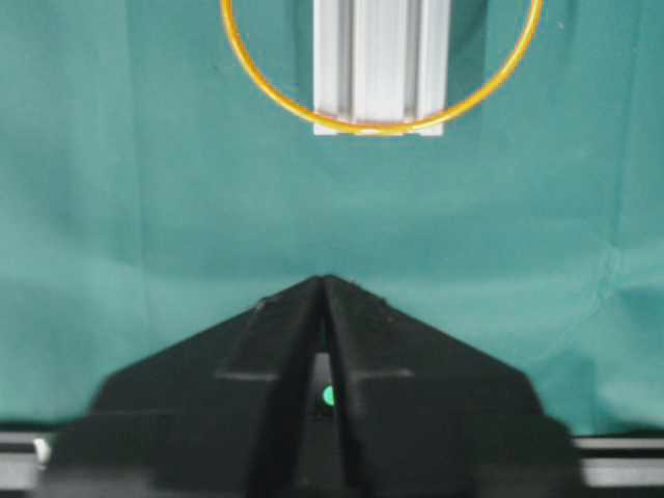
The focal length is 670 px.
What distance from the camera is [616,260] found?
37.1 cm

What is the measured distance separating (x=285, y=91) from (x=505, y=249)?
146 mm

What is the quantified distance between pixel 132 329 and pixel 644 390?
30.4cm

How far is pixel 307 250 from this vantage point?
0.369 m

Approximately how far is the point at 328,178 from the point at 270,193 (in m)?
0.032

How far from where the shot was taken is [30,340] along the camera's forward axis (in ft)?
1.266

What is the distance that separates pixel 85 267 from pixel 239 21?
156 millimetres

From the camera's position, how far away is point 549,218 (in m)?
0.362

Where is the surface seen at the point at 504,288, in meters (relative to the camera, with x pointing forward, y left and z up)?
(0.378, -0.100, -0.017)

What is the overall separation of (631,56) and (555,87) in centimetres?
3.9

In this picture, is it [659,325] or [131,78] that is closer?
[131,78]

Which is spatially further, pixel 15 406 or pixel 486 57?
pixel 15 406

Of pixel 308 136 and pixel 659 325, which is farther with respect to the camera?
pixel 659 325

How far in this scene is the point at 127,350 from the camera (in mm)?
389

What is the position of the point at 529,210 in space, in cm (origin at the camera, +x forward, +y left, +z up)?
(36.1, -10.8, 2.6)

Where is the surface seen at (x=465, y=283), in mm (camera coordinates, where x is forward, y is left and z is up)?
(377, -77, -14)

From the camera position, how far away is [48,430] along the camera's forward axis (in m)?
0.407

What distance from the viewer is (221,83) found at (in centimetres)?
33.4

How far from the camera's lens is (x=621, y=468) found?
41.6 centimetres

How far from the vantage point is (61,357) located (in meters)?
0.390

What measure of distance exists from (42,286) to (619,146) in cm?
31.9
